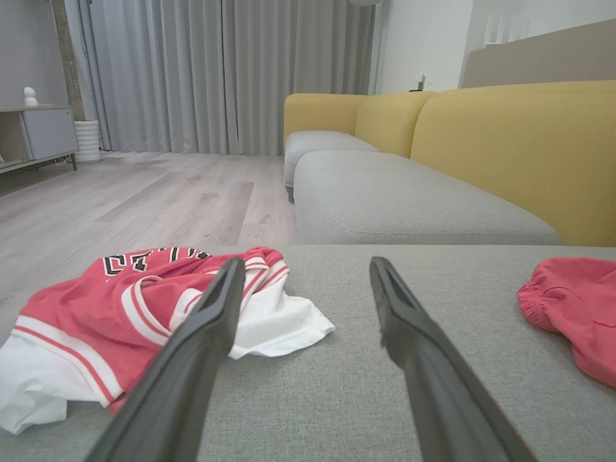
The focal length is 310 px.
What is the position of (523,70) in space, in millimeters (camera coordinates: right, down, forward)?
(930, -694, 1340)

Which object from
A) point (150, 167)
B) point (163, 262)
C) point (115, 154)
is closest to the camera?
point (163, 262)

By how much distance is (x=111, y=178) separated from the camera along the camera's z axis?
2410mm

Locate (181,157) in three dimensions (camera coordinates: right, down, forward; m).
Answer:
(-1.344, -0.785, 3.355)

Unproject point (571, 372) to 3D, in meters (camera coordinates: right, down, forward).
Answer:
(0.216, 0.116, 0.243)

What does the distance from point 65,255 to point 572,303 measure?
60.25 inches

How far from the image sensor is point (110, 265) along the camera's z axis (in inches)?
13.48

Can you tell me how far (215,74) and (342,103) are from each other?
5.145 ft

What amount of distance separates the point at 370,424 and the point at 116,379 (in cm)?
17.9

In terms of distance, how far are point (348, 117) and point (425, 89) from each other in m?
0.788

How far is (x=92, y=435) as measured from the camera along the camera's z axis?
0.192 m

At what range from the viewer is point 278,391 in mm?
225

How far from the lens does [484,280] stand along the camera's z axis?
37.9 cm

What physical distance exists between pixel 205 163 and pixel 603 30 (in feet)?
9.373

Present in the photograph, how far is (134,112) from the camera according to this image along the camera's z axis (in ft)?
11.559

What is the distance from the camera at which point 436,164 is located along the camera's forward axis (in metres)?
1.426

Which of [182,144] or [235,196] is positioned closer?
[235,196]

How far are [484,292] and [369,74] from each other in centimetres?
379.5

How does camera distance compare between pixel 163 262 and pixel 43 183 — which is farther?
pixel 43 183

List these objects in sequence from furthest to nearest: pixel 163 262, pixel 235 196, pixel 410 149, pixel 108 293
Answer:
pixel 235 196
pixel 410 149
pixel 163 262
pixel 108 293

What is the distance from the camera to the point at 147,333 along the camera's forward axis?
217 millimetres

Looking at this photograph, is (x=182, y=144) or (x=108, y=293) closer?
(x=108, y=293)

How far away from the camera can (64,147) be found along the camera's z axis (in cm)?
242.4
